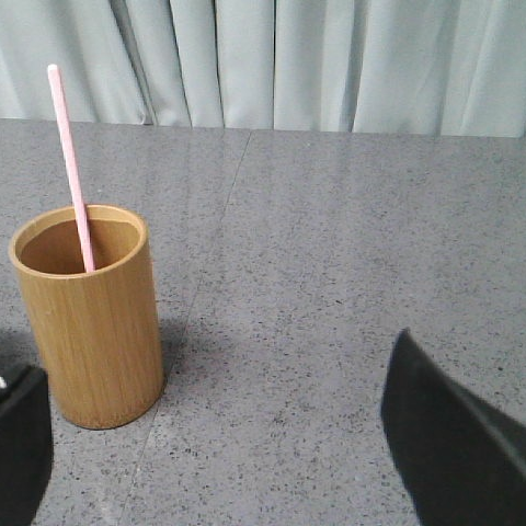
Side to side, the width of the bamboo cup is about 77 mm.
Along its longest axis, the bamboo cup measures 129 mm.
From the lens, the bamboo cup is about 312 mm away.
